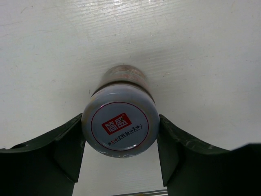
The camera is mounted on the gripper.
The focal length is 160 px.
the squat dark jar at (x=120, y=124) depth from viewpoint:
0.12 m.
